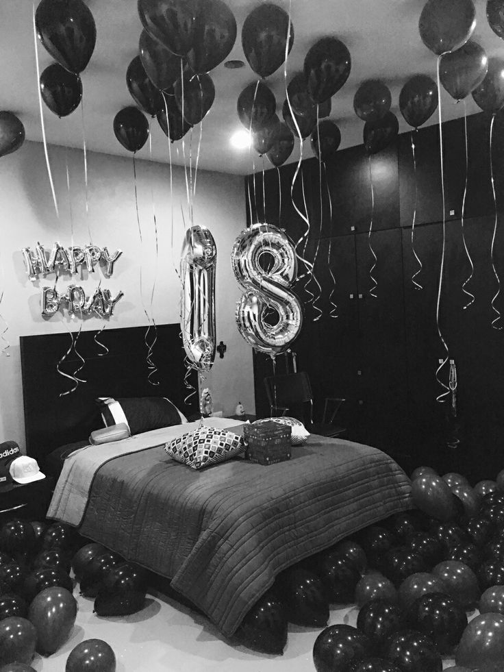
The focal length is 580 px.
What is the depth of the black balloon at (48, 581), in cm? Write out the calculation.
Edge pixels: (23, 591), (72, 580)
Actual size ≈ 22.8 cm
Size in pixels = √((72 - 23)² + (591 - 580)²) = 50 px
Distance from the camera = focal length · actual size / size in pixels = 580 · 22.8 / 50 = 264.5 cm
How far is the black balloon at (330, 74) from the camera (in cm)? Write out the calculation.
Edge pixels: (323, 37), (323, 103)
Actual size ≈ 31.0 cm
Size in pixels = 103 - 37 = 66 px
Distance from the camera = focal length · actual size / size in pixels = 580 · 31.0 / 66 = 272.4 cm
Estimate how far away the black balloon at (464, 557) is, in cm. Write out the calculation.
Edge pixels: (450, 551), (480, 567)
Actual size ≈ 16.1 cm
Size in pixels = √((480 - 450)² + (567 - 551)²) = 34 px
Distance from the camera = focal length · actual size / size in pixels = 580 · 16.1 / 34 = 274.6 cm
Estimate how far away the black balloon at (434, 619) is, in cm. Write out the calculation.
Edge pixels: (414, 601), (459, 642)
Actual size ≈ 23.2 cm
Size in pixels = √((459 - 414)² + (642 - 601)²) = 61 px
Distance from the camera = focal length · actual size / size in pixels = 580 · 23.2 / 61 = 220.6 cm
